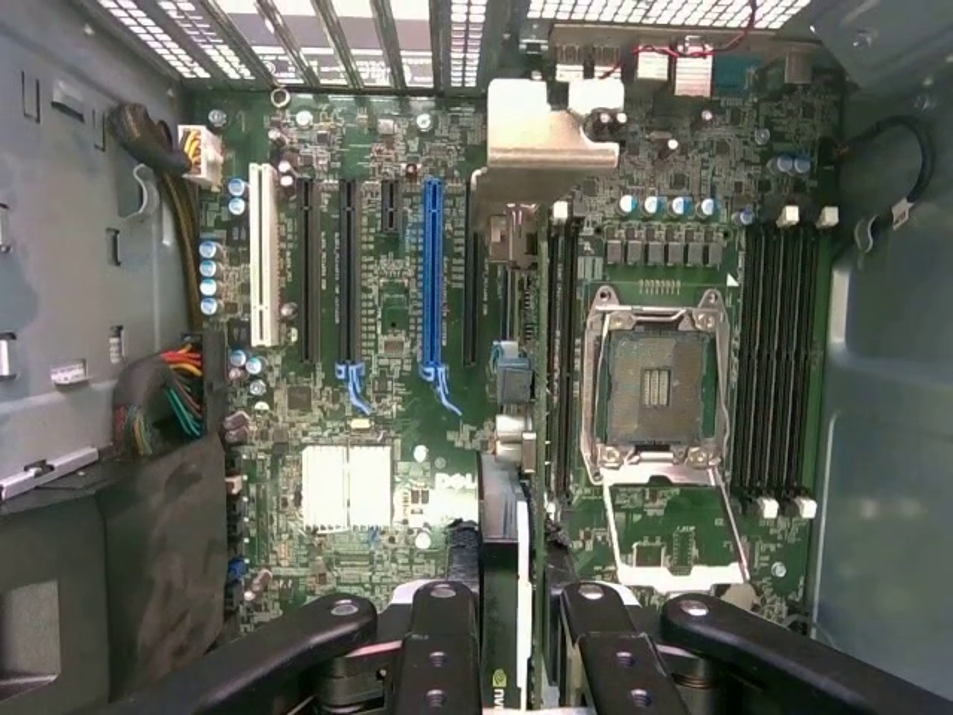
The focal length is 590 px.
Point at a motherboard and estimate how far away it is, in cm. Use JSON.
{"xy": [373, 449], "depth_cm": 29.6}
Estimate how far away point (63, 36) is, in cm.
19.7
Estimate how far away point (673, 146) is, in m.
0.282
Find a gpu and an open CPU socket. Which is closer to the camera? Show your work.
Gpu: at (501, 514), depth: about 13.9 cm
Open CPU socket: at (655, 380), depth: about 30.2 cm
Comparison: 13.9 < 30.2
Closer to the camera: gpu
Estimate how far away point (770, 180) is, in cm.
29.7
